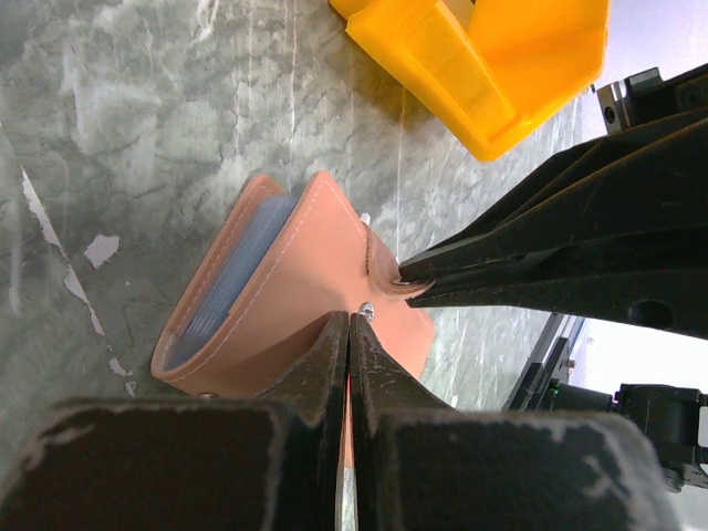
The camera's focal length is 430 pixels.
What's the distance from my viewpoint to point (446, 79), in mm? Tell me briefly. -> The camera sees point (446, 79) at a depth of 170 millimeters.
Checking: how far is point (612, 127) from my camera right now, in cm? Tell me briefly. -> The estimated depth of point (612, 127) from the camera is 15.0 centimeters.
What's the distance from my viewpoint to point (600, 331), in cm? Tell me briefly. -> From the lens, point (600, 331) is about 71.3 centimeters away.
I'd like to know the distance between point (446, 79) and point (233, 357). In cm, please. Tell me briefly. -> In the real scene, point (446, 79) and point (233, 357) are separated by 13.2 centimeters, point to point.
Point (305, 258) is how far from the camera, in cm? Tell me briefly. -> The distance between the lens and point (305, 258) is 13.4 centimeters.
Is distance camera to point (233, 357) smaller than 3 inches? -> No
